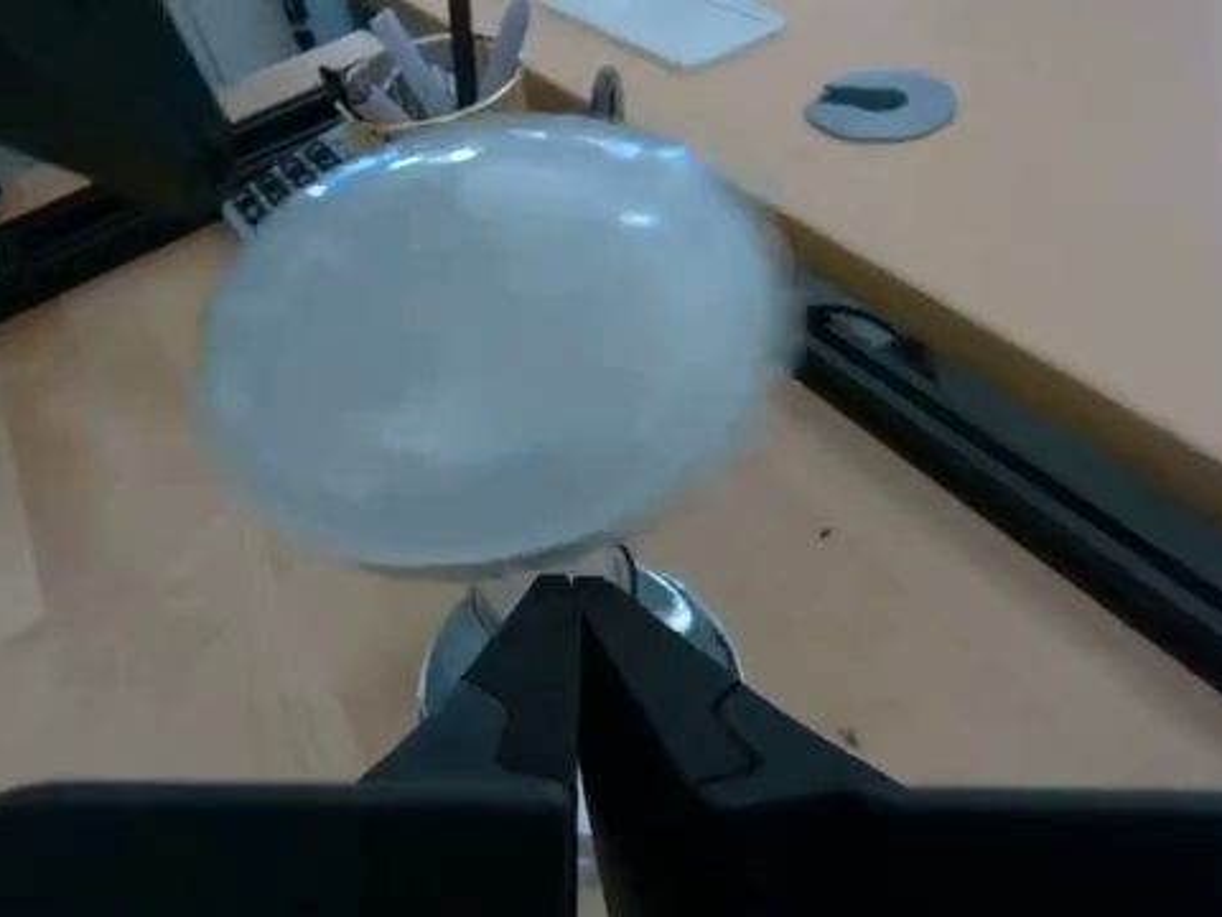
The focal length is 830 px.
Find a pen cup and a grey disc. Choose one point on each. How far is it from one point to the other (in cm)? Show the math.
Pen cup: pixel (512, 92), depth ≈ 33.3 cm
Grey disc: pixel (879, 105), depth ≈ 44.7 cm
Gap across the image ≈ 20.7 cm
Depth gap = 44.7 - 33.3 = 11.4 cm
Distance = √(gap across the image² + depth gap²) = √(20.7² + 11.4²) = 23.6 cm
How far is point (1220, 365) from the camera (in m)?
0.30
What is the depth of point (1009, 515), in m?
0.27
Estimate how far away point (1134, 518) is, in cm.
25.1
